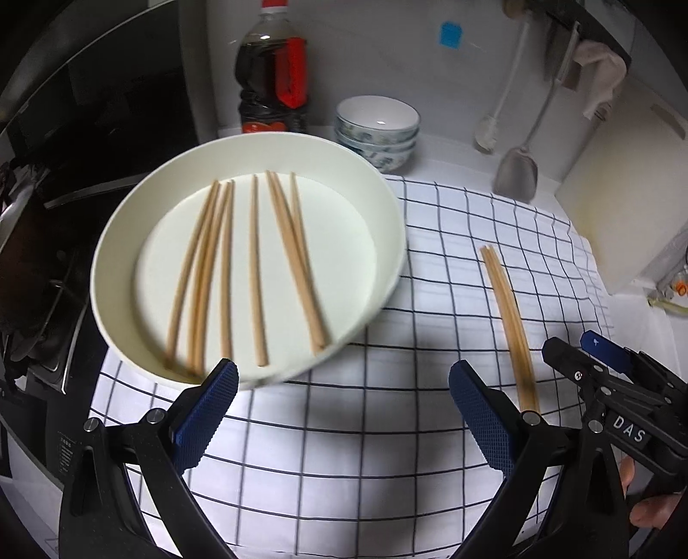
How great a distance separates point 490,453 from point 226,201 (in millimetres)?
322

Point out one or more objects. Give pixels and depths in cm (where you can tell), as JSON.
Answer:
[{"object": "pale cutting board", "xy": [624, 194]}, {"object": "dark stove", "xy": [43, 258]}, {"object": "brush", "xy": [488, 133], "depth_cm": 35.4}, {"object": "dark sauce bottle", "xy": [273, 78], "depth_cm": 23.7}, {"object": "metal spatula", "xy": [516, 172], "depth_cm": 33.2}, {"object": "checked cloth", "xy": [430, 267], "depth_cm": 28.6}]

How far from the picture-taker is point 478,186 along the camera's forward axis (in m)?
0.40

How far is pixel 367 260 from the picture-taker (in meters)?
0.25

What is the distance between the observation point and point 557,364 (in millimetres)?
120

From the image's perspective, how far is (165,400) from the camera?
178 millimetres

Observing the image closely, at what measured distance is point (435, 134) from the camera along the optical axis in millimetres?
387

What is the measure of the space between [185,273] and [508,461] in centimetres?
27.0

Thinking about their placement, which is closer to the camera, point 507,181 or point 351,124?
point 351,124

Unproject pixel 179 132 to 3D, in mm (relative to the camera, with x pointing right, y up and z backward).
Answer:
(-247, 232, -288)

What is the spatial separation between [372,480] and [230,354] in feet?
0.50

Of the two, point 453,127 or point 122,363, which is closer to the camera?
point 122,363

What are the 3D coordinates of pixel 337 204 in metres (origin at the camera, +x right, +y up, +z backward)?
(-0.008, 0.094, -0.287)

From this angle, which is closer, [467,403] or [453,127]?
[467,403]

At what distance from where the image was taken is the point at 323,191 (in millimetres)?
297

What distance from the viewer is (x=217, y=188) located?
0.28 m

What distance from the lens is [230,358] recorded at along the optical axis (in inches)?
7.43

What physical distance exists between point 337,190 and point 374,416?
9.48 inches
